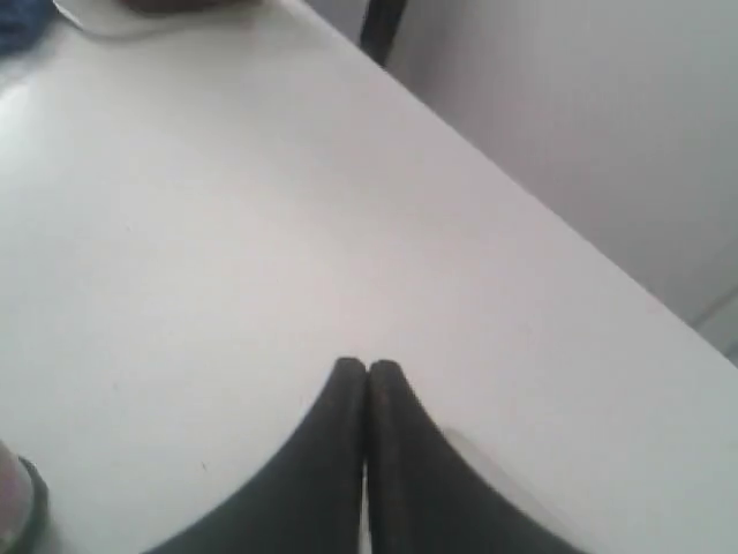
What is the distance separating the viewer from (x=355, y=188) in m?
0.511

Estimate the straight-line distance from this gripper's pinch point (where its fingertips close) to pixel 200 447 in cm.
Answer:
23.2

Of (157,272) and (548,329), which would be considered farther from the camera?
(548,329)

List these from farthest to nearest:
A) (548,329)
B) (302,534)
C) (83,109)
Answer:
(83,109) > (548,329) > (302,534)

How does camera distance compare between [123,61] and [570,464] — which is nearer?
[570,464]

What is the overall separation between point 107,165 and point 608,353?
16.56 inches

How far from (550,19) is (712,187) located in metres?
0.386

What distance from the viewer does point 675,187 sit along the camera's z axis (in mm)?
919

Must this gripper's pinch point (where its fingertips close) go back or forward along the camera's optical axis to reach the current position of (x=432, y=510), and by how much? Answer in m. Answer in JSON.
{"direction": "back", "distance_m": 0.053}

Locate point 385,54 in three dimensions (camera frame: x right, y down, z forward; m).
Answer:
(0.042, -0.454, 1.312)

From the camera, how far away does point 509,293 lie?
1.517 feet

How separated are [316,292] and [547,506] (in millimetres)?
203

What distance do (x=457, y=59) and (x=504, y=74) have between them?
12.4 cm

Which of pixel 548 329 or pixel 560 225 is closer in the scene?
pixel 548 329

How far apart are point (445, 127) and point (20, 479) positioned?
49.6 centimetres

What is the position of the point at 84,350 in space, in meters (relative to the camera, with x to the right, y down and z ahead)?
(-0.169, 0.059, 0.342)

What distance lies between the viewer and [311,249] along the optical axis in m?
0.445

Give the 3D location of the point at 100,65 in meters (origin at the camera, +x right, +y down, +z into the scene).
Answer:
(-0.257, -0.180, 0.554)

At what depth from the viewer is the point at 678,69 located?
0.859 meters

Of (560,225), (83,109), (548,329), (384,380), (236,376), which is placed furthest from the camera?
(560,225)

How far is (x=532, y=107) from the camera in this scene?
107.6 cm

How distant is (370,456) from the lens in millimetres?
97

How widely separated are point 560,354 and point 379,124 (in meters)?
0.299

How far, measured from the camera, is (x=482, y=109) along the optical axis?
116.9 centimetres

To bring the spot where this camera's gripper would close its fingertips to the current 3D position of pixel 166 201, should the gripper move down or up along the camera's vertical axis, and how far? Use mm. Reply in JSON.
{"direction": "up", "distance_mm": 72}

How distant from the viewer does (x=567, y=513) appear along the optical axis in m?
0.340

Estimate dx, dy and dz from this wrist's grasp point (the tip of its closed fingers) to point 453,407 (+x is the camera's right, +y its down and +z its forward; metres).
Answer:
(0.057, 0.070, 0.254)
